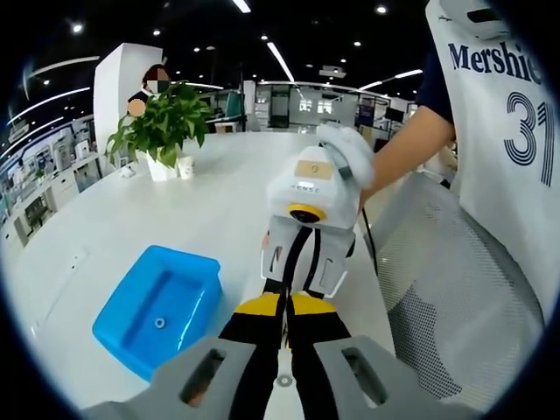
Query: What's farther from the viewpoint: the point at column 365, row 115 or the point at column 374, row 234?
Result: The point at column 365, row 115
Query: Is the point at column 277, row 86 more distant from the camera than 340 centimetres?
Result: Yes
Query: Tell me how far into the scene the point at column 226, row 65 sits, measured from the camera. No need to be exact. Write numbers in words.
Result: One hundred twenty-two centimetres
Query: Is the point at column 227, row 104 nearer the camera than the point at column 286, row 144, or is it the reverse?
Result: The point at column 286, row 144
Query: Find the distance between the point at column 326, row 156 and the camera. No need to be exact. Write numbers in words.
Result: Thirteen centimetres
